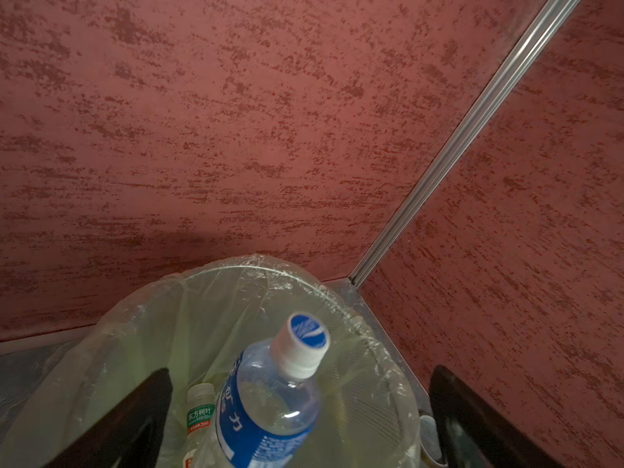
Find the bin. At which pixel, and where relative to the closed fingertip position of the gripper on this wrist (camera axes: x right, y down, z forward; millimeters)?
[212,275], offset (-100, -9, 177)

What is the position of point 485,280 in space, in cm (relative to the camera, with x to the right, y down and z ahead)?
(38.5, 9.6, 60.4)

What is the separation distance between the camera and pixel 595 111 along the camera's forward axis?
1.546 ft

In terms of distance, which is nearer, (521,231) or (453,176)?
(521,231)

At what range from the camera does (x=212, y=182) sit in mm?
372

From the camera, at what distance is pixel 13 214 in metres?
0.273

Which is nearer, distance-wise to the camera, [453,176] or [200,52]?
[200,52]

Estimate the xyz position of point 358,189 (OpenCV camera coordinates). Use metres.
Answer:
(0.097, -0.089, 0.567)

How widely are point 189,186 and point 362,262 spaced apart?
1.972 ft

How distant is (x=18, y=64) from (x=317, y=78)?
293 mm

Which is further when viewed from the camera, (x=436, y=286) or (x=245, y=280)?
(x=436, y=286)

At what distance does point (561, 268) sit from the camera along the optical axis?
51.0 cm

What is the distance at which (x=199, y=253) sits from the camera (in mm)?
453

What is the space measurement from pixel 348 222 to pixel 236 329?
0.381m

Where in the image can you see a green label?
(199, 413)

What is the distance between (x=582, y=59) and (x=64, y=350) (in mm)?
974

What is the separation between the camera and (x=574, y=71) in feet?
1.602

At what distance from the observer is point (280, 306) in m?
0.325

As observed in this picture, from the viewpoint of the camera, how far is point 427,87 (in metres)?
0.468
